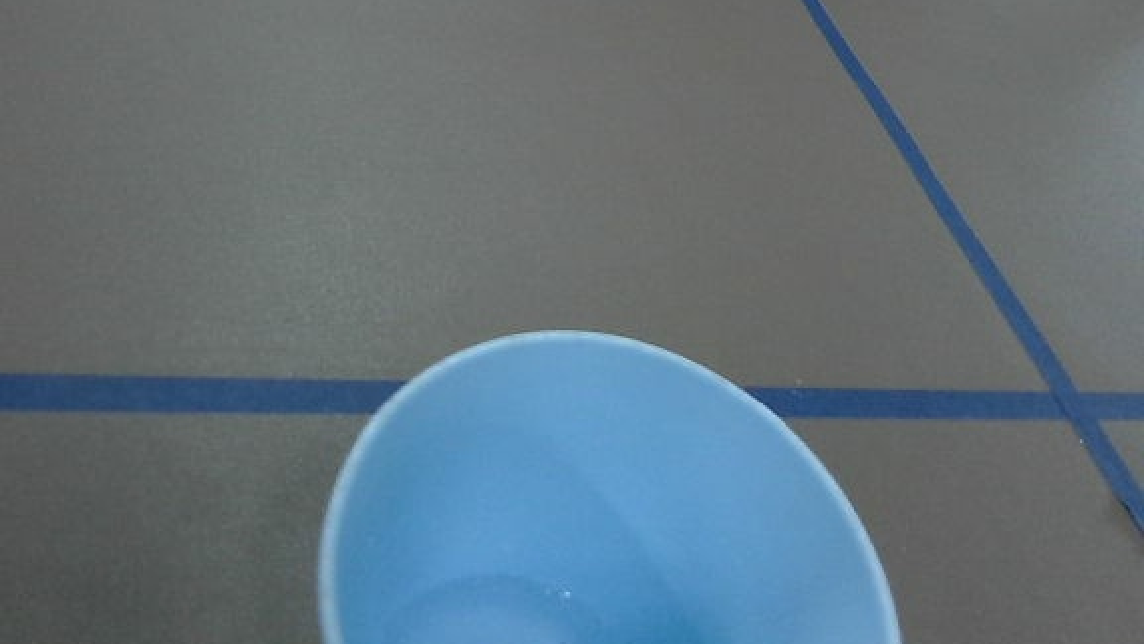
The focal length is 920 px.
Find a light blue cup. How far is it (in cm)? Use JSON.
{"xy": [572, 509], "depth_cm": 17.0}
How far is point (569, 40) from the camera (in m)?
0.364
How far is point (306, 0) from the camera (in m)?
0.342
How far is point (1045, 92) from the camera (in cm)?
42.4
